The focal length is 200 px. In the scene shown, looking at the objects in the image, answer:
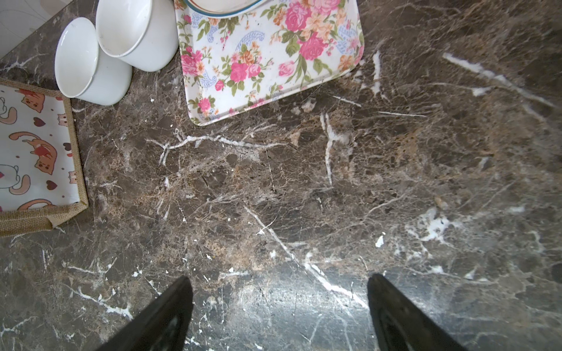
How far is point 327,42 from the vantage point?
8.11 inches

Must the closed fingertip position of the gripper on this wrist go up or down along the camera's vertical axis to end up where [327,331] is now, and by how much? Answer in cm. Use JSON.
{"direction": "down", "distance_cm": 10.1}

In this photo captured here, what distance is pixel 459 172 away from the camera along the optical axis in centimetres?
16.8

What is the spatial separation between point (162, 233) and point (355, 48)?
0.327 meters

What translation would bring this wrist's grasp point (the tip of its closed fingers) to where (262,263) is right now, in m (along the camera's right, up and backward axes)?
(-0.020, -0.047, -0.135)

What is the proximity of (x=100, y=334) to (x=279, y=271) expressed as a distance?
0.355 metres

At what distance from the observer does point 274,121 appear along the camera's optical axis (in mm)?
229

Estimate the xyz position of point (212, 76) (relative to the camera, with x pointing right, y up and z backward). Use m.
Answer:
(-0.087, 0.119, -0.257)

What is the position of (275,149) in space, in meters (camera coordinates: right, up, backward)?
(-0.005, 0.026, -0.228)

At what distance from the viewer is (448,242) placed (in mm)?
170

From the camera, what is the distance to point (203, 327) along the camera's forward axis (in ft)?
0.846

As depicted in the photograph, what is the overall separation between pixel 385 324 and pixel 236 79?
9.96 inches

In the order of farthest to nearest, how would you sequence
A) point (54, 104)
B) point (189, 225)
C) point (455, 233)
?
point (54, 104) > point (189, 225) > point (455, 233)

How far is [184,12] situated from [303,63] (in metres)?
0.191

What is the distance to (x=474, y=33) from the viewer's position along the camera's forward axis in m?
0.166

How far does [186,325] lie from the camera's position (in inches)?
3.56

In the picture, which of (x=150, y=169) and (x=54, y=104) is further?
(x=54, y=104)

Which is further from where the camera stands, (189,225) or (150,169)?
(150,169)

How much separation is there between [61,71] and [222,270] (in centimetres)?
37.4

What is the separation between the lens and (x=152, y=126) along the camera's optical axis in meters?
0.298

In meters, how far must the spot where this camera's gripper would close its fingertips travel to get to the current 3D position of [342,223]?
0.123

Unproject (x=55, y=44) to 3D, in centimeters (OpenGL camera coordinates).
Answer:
(-45.6, 24.6, -40.0)

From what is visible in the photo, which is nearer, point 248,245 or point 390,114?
point 390,114

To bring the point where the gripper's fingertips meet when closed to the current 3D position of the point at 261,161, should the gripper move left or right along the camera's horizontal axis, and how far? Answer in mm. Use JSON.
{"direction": "left", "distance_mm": 22}

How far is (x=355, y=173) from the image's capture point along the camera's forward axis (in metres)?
0.197

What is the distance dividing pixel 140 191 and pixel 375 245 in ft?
1.083

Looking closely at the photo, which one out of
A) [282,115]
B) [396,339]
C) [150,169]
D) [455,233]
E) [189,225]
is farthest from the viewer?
[150,169]
